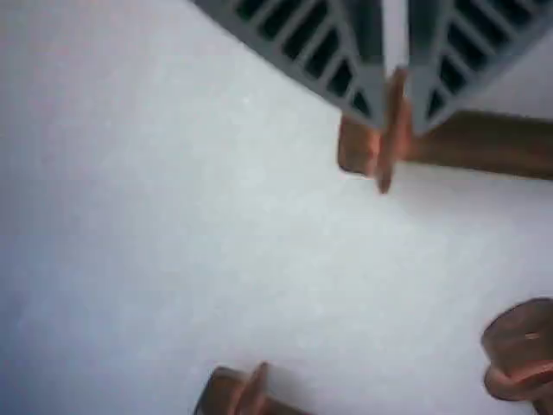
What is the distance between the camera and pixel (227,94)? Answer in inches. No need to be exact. About 6in from the camera.
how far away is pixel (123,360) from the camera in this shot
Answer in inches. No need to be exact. Its depth is about 6in.
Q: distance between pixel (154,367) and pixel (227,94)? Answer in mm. Around 108mm.
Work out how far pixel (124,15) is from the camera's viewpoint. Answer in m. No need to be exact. That's 0.16m.
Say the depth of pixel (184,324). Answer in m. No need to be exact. Pixel (184,324) sits about 0.15m away.
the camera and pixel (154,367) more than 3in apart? yes
